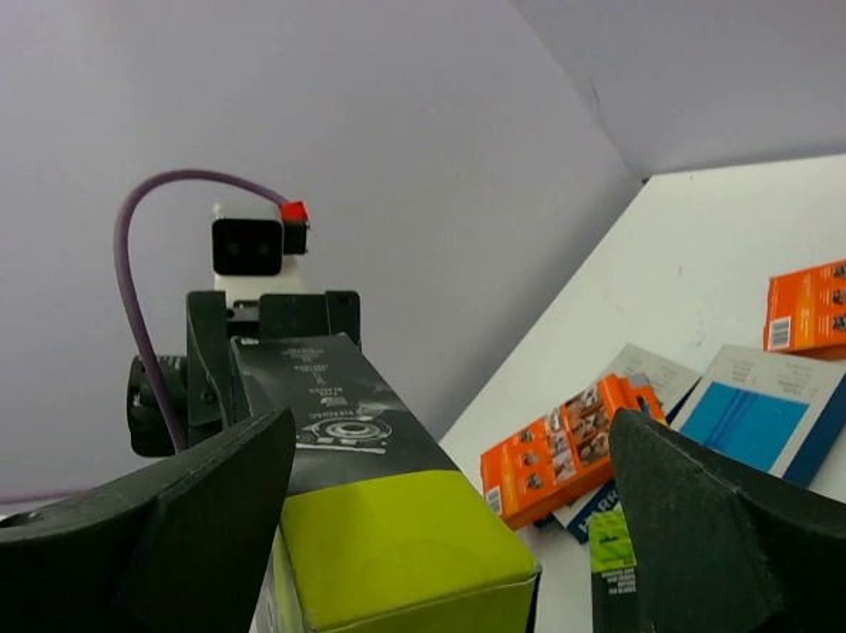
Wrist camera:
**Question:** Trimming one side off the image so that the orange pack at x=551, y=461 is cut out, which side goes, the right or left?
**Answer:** right

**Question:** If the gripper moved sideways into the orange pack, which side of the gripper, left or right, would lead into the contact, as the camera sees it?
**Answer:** right

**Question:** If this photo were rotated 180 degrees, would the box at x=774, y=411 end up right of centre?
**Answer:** no

